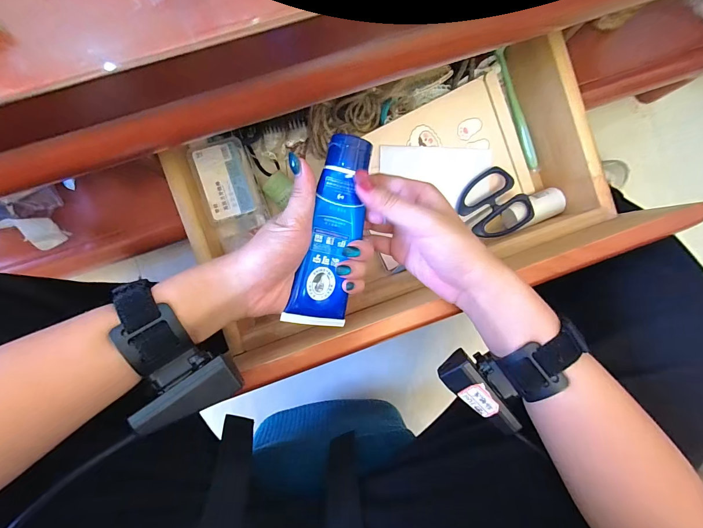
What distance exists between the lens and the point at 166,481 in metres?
0.288

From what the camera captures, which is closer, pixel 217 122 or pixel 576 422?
pixel 576 422

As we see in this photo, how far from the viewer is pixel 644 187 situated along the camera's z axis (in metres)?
0.797

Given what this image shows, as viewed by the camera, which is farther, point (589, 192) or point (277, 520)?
point (589, 192)

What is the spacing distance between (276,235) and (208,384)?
0.114 metres

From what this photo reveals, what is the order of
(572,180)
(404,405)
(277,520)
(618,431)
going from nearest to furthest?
(618,431), (277,520), (572,180), (404,405)

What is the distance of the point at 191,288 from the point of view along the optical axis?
0.221 metres

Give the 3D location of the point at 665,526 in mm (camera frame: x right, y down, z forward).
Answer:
(190, 159, 195)

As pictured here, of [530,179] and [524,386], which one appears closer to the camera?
[524,386]

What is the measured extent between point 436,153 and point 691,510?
37.6 centimetres

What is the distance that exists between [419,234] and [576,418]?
0.160 metres

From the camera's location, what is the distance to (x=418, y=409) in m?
0.579

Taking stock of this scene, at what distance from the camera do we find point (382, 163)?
1.344 ft

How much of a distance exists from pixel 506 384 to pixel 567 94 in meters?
0.334

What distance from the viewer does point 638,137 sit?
75.4 centimetres

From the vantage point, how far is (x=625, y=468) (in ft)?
0.665

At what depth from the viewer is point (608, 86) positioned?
0.567 metres

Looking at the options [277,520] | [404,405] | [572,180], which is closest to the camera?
[277,520]

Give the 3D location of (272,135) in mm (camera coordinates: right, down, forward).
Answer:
(-100, -163, 423)

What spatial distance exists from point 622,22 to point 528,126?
12.32 inches

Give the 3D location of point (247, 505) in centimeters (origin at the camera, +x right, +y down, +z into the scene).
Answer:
(-8.9, 20.6, 27.7)

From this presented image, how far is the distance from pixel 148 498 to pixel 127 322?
7.37 inches

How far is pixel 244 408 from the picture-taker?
0.600 metres
